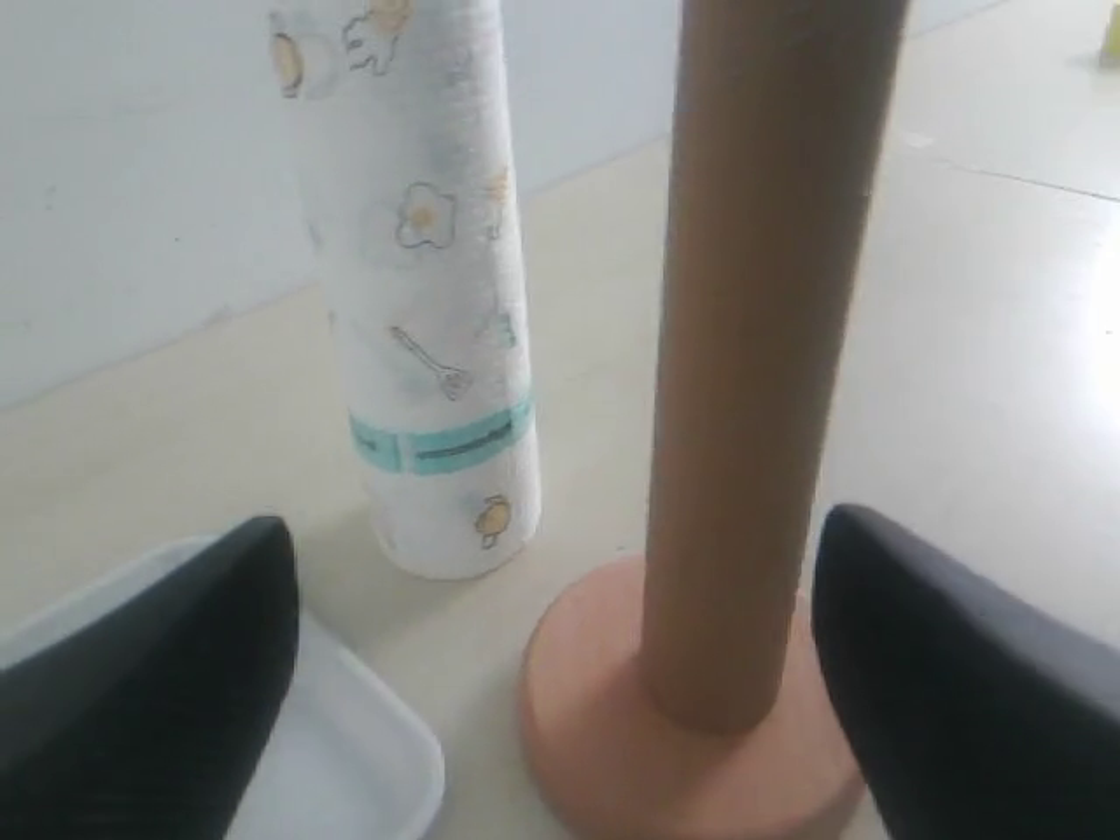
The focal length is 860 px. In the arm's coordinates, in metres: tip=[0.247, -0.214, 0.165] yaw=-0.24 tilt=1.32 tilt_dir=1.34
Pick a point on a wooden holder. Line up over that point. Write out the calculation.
Wooden holder: pixel (665, 751)
Spot straight below the gripper: below the picture
Offset right in the picture: about 0.029 m
Offset up in the picture: about 0.087 m
Picture right, in the arm's axes = (cos(yaw), sin(yaw)) = (cos(-0.24), sin(-0.24)) = (0.971, -0.238)
Picture up, in the arm's axes = (-sin(yaw), cos(yaw)) = (0.238, 0.971)
Move = offset right * picture right + offset up * picture up = 0.029 * (0.971, -0.238) + 0.087 * (0.238, 0.971) = (0.049, 0.078) m
Goal = tip + move = (0.247, -0.214) + (0.049, 0.078) = (0.296, -0.136) m
Length of the move = sqrt(0.049^2 + 0.078^2) = 0.092 m
Lined up to begin with (within 0.02 m)? 0.092 >= 0.02, so no
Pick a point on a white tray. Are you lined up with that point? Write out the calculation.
White tray: pixel (350, 770)
Spot straight below the gripper: below the picture
Offset right in the picture: about -0.082 m
Offset up in the picture: about 0.095 m
Picture right, in the arm's axes = (cos(yaw), sin(yaw)) = (cos(-0.24), sin(-0.24)) = (0.971, -0.238)
Picture up, in the arm's axes = (-sin(yaw), cos(yaw)) = (0.238, 0.971)
Move = offset right * picture right + offset up * picture up = -0.082 * (0.971, -0.238) + 0.095 * (0.238, 0.971) = (-0.057, 0.112) m
Goal = tip + move = (0.247, -0.214) + (-0.057, 0.112) = (0.190, -0.102) m
Length of the move = sqrt((-0.057)^2 + 0.112^2) = 0.126 m
Lined up (within 0.02 m)? 0.126 >= 0.02, so no
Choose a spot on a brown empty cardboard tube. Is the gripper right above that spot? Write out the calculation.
Brown empty cardboard tube: pixel (762, 349)
Spot straight below the gripper: below the picture
Offset right in the picture: about 0.049 m
Offset up in the picture: about 0.102 m
Picture right, in the arm's axes = (cos(yaw), sin(yaw)) = (cos(-0.24), sin(-0.24)) = (0.971, -0.238)
Picture up, in the arm's axes = (-sin(yaw), cos(yaw)) = (0.238, 0.971)
Move = offset right * picture right + offset up * picture up = 0.049 * (0.971, -0.238) + 0.102 * (0.238, 0.971) = (0.072, 0.087) m
Goal = tip + move = (0.247, -0.214) + (0.072, 0.087) = (0.319, -0.127) m
Length of the move = sqrt(0.072^2 + 0.087^2) = 0.113 m
Lined up (within 0.02 m)? 0.113 >= 0.02, so no
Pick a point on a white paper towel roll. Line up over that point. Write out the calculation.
White paper towel roll: pixel (440, 300)
Spot straight below the gripper: below the picture
Offset right in the picture: about -0.047 m
Offset up in the picture: about 0.199 m
Picture right, in the arm's axes = (cos(yaw), sin(yaw)) = (cos(-0.24), sin(-0.24)) = (0.971, -0.238)
Picture up, in the arm's axes = (-sin(yaw), cos(yaw)) = (0.238, 0.971)
Move = offset right * picture right + offset up * picture up = -0.047 * (0.971, -0.238) + 0.199 * (0.238, 0.971) = (0.002, 0.204) m
Goal = tip + move = (0.247, -0.214) + (0.002, 0.204) = (0.249, -0.010) m
Length of the move = sqrt(0.002^2 + 0.204^2) = 0.204 m
Lined up to begin with (within 0.02 m)? 0.204 >= 0.02, so no
